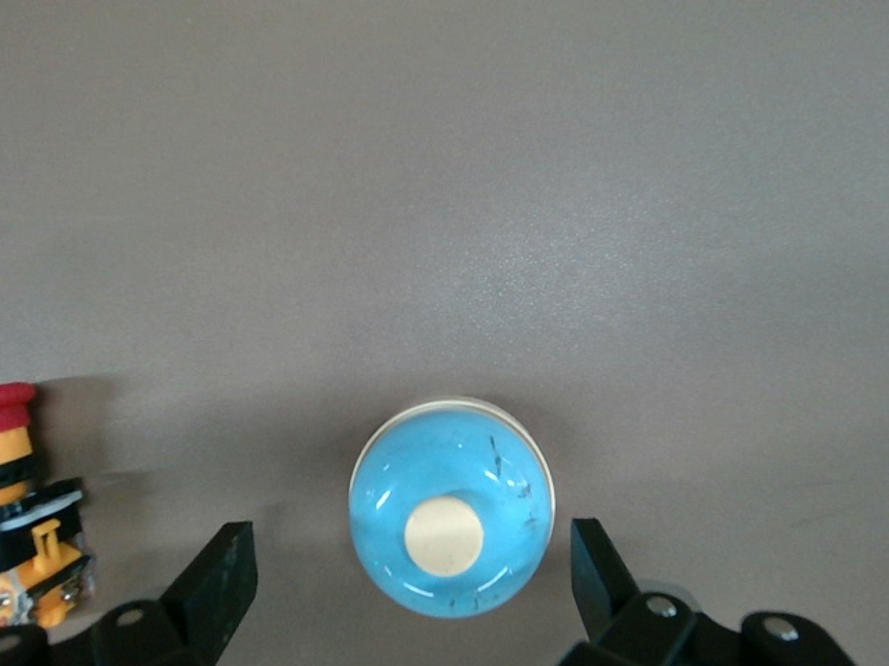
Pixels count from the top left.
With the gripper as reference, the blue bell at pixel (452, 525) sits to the right.
